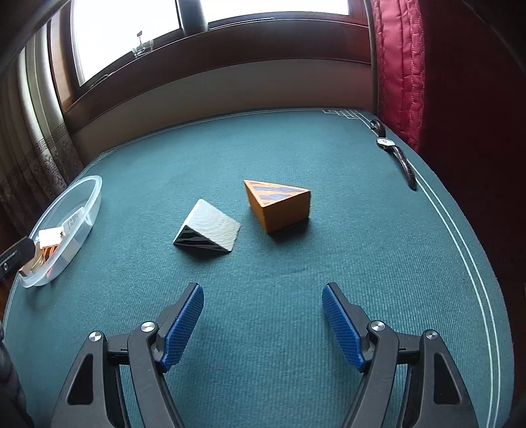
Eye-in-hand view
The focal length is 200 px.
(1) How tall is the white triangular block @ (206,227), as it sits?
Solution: 2.7 cm.
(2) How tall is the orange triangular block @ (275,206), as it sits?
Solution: 2.9 cm.
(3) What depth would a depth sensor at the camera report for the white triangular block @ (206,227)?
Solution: 15.0 cm.
